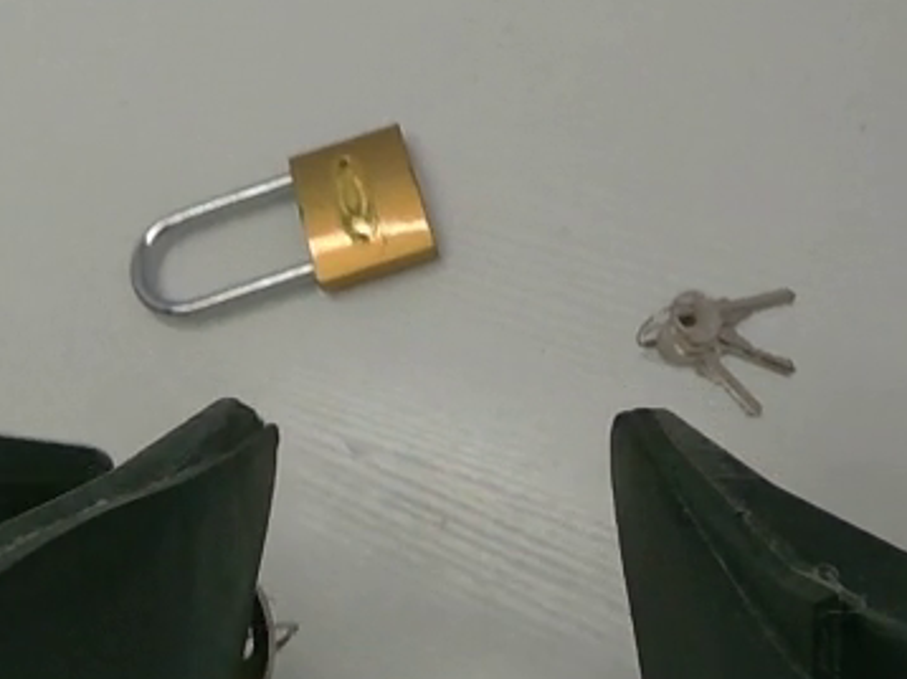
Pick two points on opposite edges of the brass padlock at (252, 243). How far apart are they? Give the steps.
Physical span ≈ 11.6 cm
Endpoints: (133, 282), (420, 190)
Span in the image = √((420 − 133)² + (282 − 190)²) = 301 px
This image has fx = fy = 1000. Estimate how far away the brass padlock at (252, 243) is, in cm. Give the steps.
Distance from the camera = focal length × physical span / span in the image = 1000 × 11.6 / 301 = 38.5 cm
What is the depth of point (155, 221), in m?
0.395
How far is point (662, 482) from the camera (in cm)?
11.5
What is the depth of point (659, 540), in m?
0.117
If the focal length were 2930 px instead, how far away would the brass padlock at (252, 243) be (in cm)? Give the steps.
Distance from the camera = focal length × physical span / span in the image = 2930 × 11.6 / 301 = 112.9 cm
